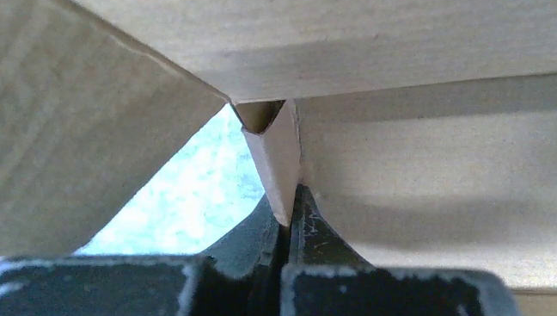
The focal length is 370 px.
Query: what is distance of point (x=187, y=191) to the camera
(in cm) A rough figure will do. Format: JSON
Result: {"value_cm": 17}
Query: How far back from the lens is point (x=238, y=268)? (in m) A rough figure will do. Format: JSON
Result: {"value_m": 0.07}
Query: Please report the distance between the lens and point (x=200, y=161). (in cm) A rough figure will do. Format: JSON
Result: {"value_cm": 16}
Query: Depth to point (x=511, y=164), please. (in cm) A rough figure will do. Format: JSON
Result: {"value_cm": 13}
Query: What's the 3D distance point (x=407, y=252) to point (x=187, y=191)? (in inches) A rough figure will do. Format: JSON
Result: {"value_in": 4}
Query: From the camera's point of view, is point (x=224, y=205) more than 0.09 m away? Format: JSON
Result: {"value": true}
